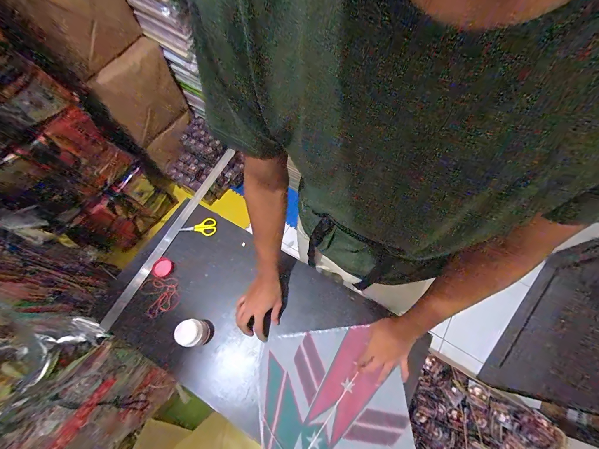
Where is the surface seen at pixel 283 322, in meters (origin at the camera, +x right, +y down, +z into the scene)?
(-0.041, 0.253, 0.659)

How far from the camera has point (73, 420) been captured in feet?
2.190

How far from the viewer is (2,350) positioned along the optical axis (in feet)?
1.484

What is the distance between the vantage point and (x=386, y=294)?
642mm

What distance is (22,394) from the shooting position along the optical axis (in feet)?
1.636

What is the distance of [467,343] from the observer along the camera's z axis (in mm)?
1314

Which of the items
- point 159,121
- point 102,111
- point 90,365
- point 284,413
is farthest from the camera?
point 159,121

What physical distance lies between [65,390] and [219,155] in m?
1.197

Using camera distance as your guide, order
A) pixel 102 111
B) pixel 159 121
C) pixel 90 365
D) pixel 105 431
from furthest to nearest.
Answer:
pixel 159 121 → pixel 102 111 → pixel 105 431 → pixel 90 365

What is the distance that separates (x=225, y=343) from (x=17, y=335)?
40.3cm

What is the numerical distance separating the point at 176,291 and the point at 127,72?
3.507ft

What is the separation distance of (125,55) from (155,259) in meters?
1.015

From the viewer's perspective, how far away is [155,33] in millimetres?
1092

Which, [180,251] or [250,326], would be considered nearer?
[250,326]

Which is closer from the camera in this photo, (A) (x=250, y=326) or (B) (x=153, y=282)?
(A) (x=250, y=326)

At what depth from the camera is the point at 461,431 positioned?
786 mm

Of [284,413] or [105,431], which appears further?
[105,431]

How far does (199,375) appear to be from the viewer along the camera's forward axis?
619 mm

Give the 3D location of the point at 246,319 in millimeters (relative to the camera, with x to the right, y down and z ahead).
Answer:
(-129, 228, 614)

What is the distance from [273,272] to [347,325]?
0.773 ft

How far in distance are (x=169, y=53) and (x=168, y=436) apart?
1.786m

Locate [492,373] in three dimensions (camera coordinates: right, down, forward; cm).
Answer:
(91.1, 70.8, 121.2)

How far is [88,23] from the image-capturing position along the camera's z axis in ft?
3.074
